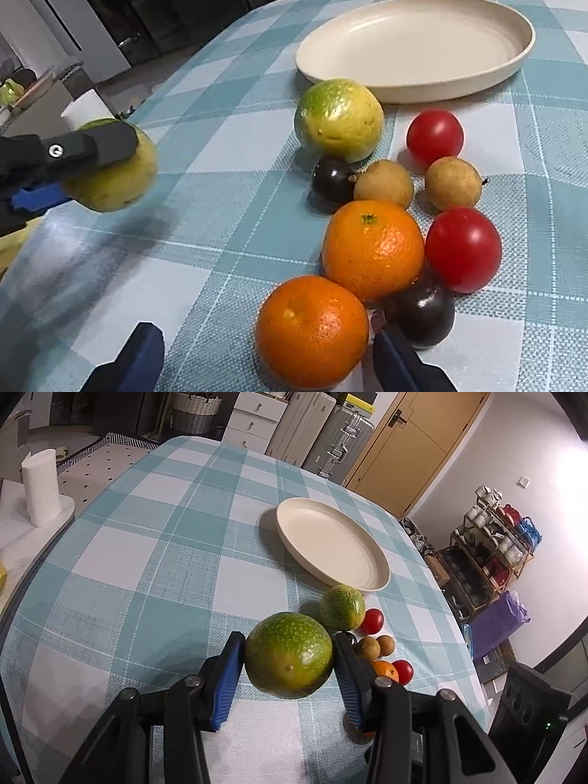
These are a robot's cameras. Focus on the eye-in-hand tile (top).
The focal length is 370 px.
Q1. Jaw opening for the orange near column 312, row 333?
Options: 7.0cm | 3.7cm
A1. 3.7cm

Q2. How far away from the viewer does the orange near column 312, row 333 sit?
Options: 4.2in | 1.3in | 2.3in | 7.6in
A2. 4.2in

